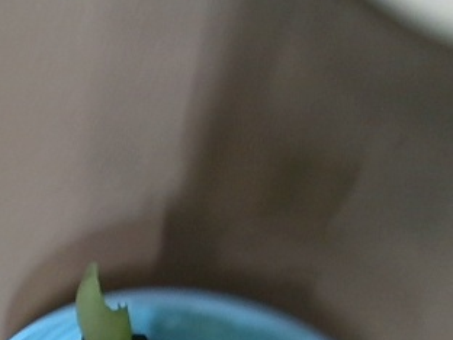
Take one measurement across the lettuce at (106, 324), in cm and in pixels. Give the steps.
Real span: about 1.3 cm
Opposite edges: (82, 332), (129, 318)
Span in the image = sqrt((129 - 82)^2 + (332 - 318)^2) = 49 px
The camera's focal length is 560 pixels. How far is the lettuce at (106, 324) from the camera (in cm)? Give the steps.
Distance = focal length * real span / span in the image = 560 * 1.3 / 49 = 14.9 cm
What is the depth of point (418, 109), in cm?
18.6
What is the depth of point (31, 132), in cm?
21.9
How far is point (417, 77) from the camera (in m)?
0.18
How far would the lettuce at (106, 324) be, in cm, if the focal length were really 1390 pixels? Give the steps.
Distance = focal length * real span / span in the image = 1390 * 1.3 / 49 = 36.9 cm
